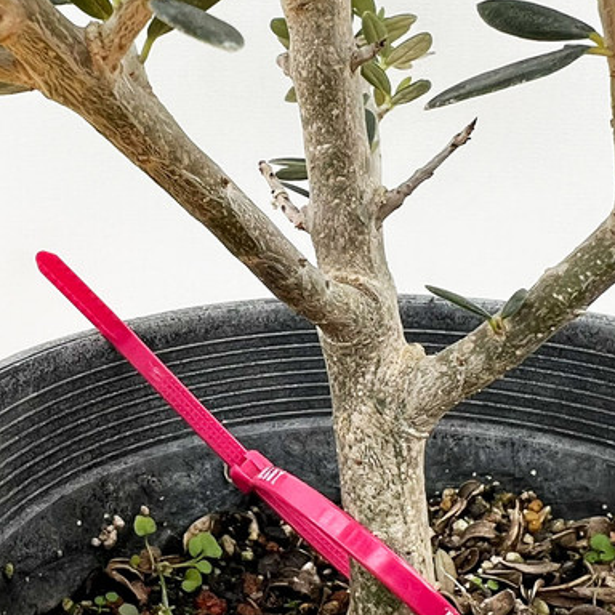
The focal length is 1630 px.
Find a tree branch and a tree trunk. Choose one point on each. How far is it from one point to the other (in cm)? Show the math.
Tree branch: at (423, 173), depth ≈ 52.3 cm
Tree trunk: at (377, 330), depth ≈ 51.2 cm
Gap across the image ≈ 5.2 cm
Depth gap = 52.3 - 51.2 = 1.1 cm
Straight-line distance = √(gap across the image² + depth gap²) = √(5.2² + 1.1²) = 5.3 cm
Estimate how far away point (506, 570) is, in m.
0.567
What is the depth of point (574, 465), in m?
0.600
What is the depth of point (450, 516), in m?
0.597
